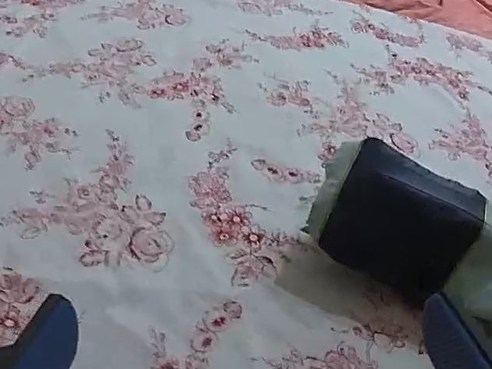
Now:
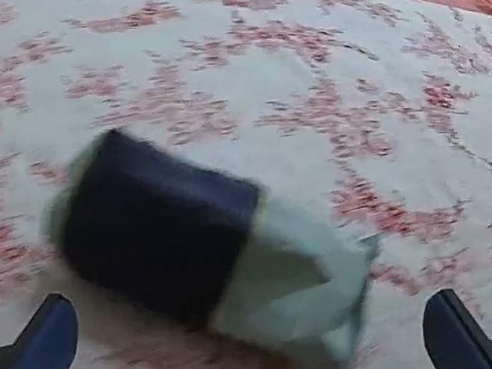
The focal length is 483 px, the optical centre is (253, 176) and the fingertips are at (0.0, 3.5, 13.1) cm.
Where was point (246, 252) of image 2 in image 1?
[477, 243]
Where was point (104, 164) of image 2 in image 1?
[363, 164]
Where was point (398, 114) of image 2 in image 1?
out of view
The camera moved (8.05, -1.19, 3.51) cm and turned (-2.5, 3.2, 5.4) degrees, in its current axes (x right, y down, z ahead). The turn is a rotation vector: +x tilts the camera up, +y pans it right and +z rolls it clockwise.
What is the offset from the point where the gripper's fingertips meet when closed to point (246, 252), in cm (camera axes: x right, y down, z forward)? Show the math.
Same point in image 1: (477, 243)
Lens distortion: too large to triangulate
Depth: about 14.0 cm
Right of the camera = (x - centre x) * depth / focal length = (246 - 253) * 14.0 / 483 = -0.2 cm
Down from the camera = (y - centre y) * depth / focal length = (252 - 176) * 14.0 / 483 = 2.2 cm
Offset = (right, down, depth) - fingertips = (-0.2, 2.2, 14.0) - (0.0, 3.5, 13.1) = (-0.2, -1.3, 0.9) cm
Between the fingers? maybe
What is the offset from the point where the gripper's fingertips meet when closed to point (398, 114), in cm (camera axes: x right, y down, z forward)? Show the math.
Same point in image 1: out of view, so can't triangulate
Depth: about 25.1 cm
Right of the camera: about 7.8 cm
Down from the camera: about -3.3 cm
Offset = (right, down, depth) - fingertips = (7.8, -3.3, 25.1) - (0.0, 3.5, 13.1) = (7.8, -6.8, 12.0) cm
Between the fingers? no
